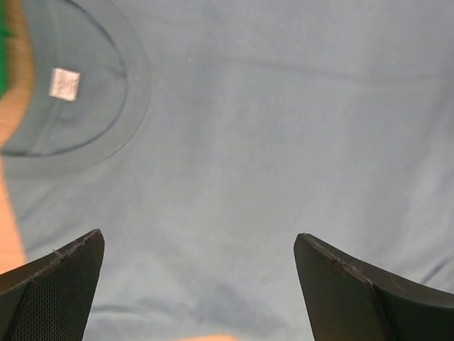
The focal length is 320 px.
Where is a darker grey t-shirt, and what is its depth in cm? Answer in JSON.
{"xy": [227, 128], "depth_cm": 33.8}
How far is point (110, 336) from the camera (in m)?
0.360
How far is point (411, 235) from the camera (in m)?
0.417
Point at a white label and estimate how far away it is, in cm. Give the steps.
Pixel: (65, 81)
Edges: (62, 99), (66, 70)
Span in the image = √((66 − 62)² + (99 − 70)²) = 29 px
True span ≈ 2.6 cm
Depth = focal length × true span ÷ span in the image = 320 × 2.6 ÷ 29 = 28.7 cm
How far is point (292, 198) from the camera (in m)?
0.371
